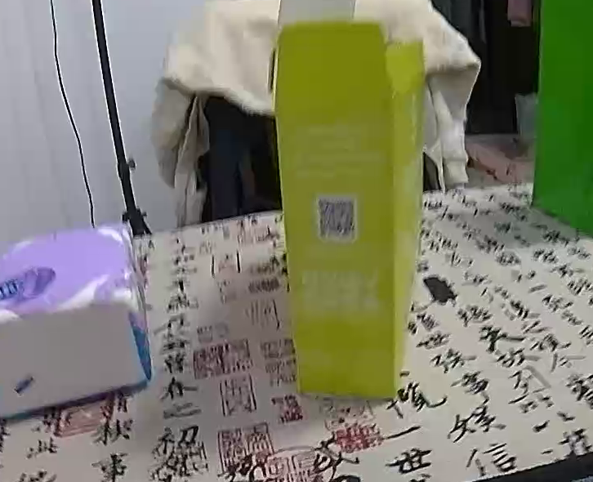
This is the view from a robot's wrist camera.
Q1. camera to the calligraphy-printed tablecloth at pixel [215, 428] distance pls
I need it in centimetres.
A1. 29.1 centimeters

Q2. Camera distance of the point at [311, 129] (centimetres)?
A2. 25.4 centimeters

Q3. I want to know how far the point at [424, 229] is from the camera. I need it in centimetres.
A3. 51.4 centimeters

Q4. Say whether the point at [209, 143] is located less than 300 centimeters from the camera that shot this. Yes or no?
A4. yes

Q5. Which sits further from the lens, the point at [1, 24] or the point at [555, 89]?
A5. the point at [1, 24]

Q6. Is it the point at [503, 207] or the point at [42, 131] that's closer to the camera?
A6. the point at [503, 207]

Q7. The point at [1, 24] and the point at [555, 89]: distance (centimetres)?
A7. 129.8 centimeters

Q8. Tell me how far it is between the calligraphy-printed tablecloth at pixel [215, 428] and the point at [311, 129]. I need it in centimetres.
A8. 15.1 centimeters

